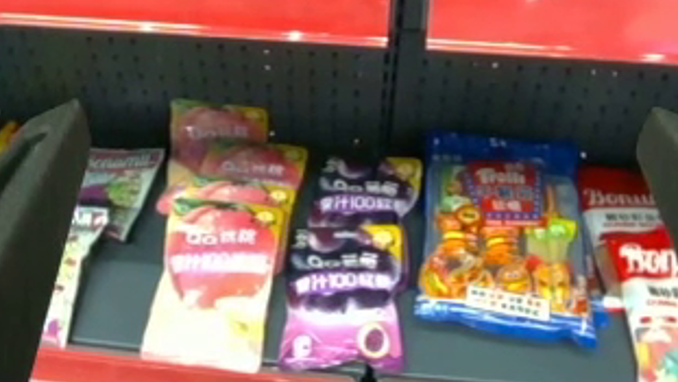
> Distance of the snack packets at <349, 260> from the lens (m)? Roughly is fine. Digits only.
0.69
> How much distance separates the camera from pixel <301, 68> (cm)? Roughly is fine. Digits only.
76
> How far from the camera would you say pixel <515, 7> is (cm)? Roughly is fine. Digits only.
34
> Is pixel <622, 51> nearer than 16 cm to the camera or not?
No
